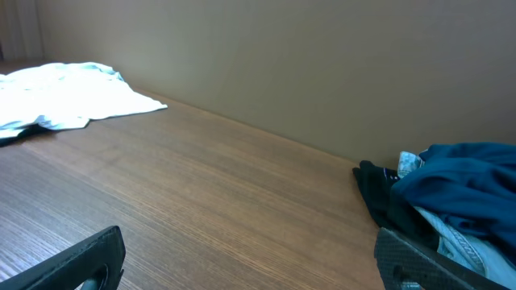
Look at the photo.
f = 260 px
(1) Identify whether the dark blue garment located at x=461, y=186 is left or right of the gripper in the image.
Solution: right
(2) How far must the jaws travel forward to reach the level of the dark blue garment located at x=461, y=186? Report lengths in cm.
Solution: 21.6
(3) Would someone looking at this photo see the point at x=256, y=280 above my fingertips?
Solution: no
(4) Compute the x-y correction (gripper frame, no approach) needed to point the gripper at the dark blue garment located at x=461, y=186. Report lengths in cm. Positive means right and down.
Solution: (26.9, 12.0)
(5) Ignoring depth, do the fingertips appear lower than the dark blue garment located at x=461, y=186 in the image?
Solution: yes
